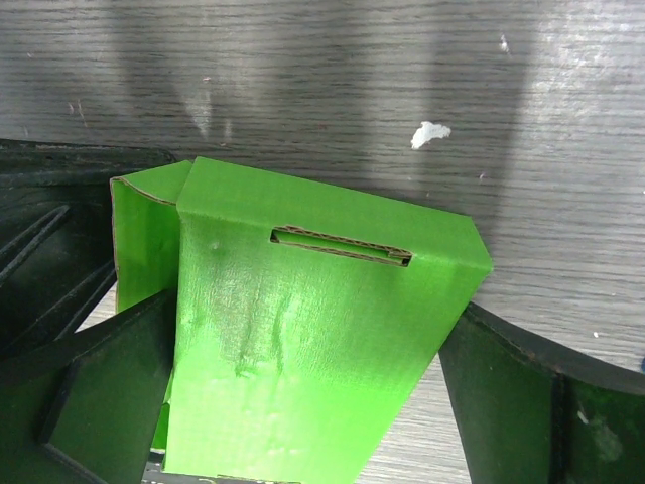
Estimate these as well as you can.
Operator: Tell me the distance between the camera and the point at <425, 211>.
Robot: About 0.123 m
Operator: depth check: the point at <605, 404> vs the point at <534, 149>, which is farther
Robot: The point at <534, 149>
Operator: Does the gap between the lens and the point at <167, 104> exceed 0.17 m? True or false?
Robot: False
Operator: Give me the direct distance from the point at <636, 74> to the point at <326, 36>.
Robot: About 0.074 m
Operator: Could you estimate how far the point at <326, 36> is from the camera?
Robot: About 0.110 m
